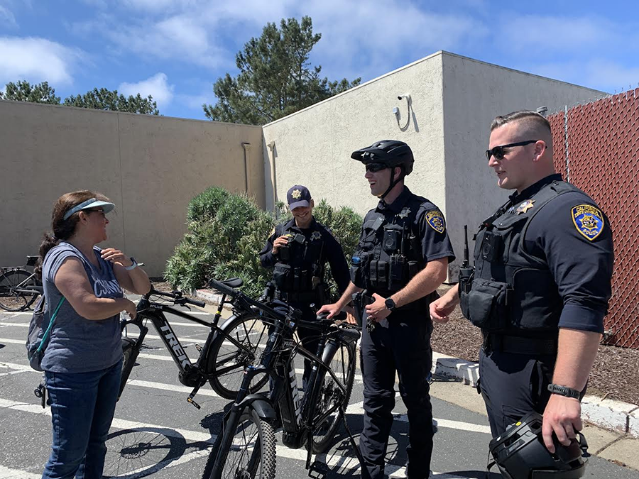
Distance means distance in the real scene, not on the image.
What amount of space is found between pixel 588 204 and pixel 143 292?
2.53 metres

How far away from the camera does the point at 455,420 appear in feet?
12.7

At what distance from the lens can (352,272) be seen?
295 cm

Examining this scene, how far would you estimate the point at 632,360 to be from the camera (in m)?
4.66

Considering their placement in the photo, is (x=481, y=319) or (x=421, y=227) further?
(x=421, y=227)

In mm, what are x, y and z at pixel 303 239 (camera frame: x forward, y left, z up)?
(3910, 136, 0)

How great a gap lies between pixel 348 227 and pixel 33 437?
6231mm

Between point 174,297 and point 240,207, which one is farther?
point 240,207

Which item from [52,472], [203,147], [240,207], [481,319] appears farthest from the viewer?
[203,147]

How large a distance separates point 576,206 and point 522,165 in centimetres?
33

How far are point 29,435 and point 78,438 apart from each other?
1.79 meters

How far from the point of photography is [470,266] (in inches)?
91.7

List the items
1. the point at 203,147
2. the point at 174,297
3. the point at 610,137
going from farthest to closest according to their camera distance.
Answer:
the point at 203,147 > the point at 610,137 > the point at 174,297

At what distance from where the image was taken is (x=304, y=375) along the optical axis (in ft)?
11.2

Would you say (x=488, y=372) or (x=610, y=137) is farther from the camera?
(x=610, y=137)

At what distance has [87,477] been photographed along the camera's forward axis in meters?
2.59

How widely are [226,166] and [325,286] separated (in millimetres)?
12091

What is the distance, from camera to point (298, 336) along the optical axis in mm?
3523

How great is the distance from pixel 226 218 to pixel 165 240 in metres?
5.44

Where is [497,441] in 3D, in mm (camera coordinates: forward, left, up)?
(1795, -695, -791)

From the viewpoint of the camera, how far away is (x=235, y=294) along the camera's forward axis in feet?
8.96

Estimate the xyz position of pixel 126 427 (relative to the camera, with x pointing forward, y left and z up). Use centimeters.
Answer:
(379, 159, -155)

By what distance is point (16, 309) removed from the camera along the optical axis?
932 centimetres
